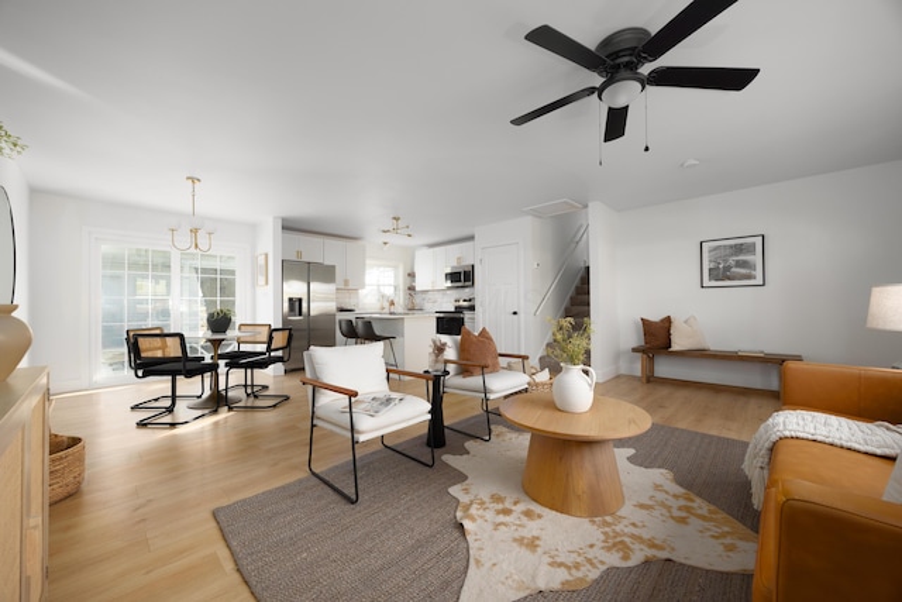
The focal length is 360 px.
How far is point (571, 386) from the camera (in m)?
2.06
